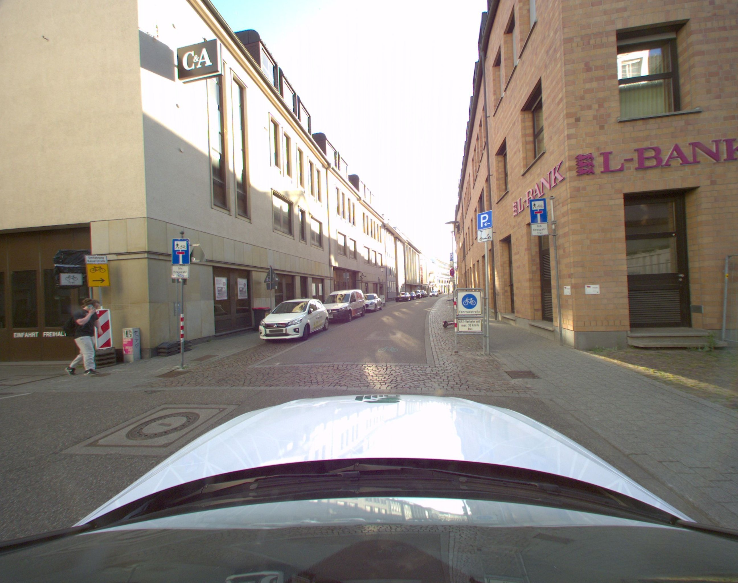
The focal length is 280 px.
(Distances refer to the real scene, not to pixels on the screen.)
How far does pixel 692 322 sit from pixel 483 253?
11.4 m

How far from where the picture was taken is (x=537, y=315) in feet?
29.9

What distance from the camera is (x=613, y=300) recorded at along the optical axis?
645cm

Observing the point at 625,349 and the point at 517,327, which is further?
the point at 517,327

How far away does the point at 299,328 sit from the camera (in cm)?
949

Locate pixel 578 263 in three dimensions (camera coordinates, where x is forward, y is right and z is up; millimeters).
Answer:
(6545, 4854, 608)

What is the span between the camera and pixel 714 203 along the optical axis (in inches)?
241

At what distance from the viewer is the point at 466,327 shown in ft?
22.8

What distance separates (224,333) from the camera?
10808 mm

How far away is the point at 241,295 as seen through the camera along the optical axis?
12.1 m

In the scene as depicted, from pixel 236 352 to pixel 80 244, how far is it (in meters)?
6.07

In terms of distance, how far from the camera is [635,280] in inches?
264

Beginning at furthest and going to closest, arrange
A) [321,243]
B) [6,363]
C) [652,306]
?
[321,243] → [6,363] → [652,306]

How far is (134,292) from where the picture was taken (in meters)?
7.98

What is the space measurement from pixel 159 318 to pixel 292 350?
4088mm

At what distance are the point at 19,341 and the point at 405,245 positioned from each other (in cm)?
5370

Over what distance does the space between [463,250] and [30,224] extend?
116 feet

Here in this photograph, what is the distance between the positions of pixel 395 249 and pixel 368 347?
147ft

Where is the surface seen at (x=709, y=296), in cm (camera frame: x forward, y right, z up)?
(614, 746, -15)

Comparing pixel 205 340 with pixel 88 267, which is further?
pixel 205 340

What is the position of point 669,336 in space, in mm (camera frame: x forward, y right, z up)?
(6256, 6691, -1039)

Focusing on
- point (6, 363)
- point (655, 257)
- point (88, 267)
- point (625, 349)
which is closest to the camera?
point (625, 349)

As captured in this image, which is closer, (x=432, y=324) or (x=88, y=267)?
(x=88, y=267)
